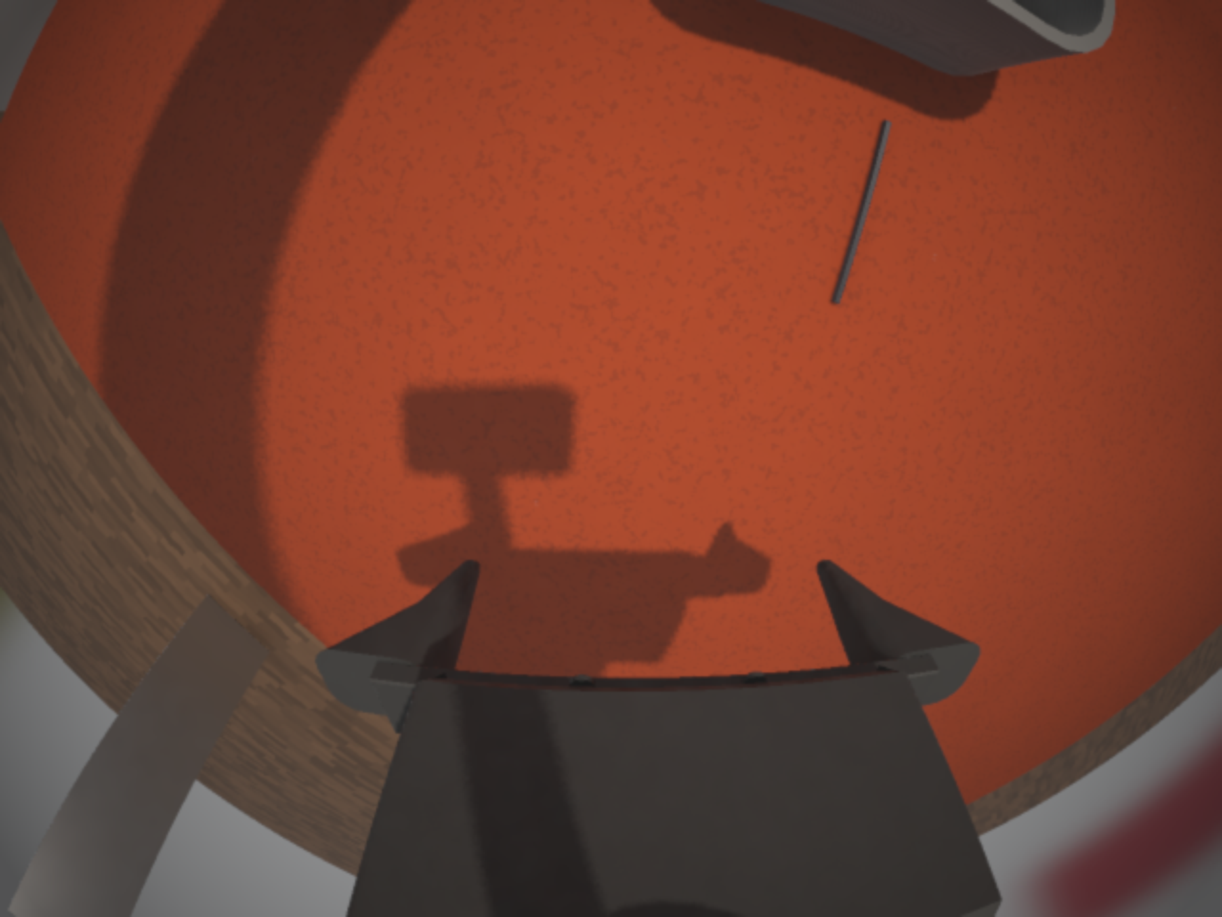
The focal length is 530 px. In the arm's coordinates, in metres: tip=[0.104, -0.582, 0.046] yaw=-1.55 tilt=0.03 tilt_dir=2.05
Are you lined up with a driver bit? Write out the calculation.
Driver bit: at (862, 211)
Spot straight below the gripper: (645, 441)
Offset right in the picture ~ 0.081 m
Offset up in the picture ~ 0.102 m
Picture right, in the arm's axes = (cos(yaw), sin(yaw)) = (cos(-1.55), sin(-1.55)) = (0.021, -1.000)
Picture up, in the arm's axes = (-sin(yaw), cos(yaw)) = (1.000, 0.021)
Move = offset right * picture right + offset up * picture up = 0.081 * (0.021, -1.000) + 0.102 * (1.000, 0.021) = (0.104, -0.079) m
Target = tip + move = (0.104, -0.582) + (0.104, -0.079) = (0.208, -0.661) m
Distance to move = sqrt(0.104**2 + (-0.079)**2) = 0.131 m
Lined up (within 0.02 m)? 0.131 >= 0.02, so no
